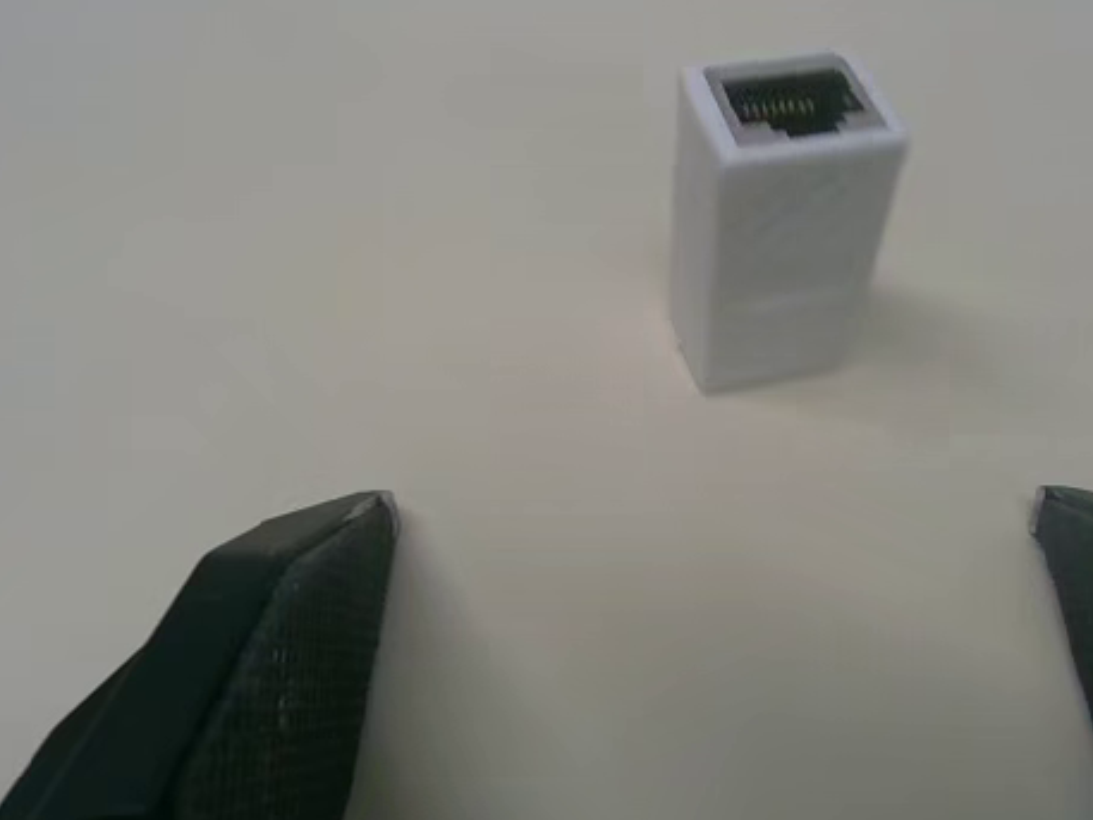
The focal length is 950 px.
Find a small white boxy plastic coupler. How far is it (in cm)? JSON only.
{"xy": [788, 218], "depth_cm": 9.6}
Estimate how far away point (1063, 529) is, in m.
0.09
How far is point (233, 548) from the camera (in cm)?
7.5
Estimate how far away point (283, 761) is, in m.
0.07
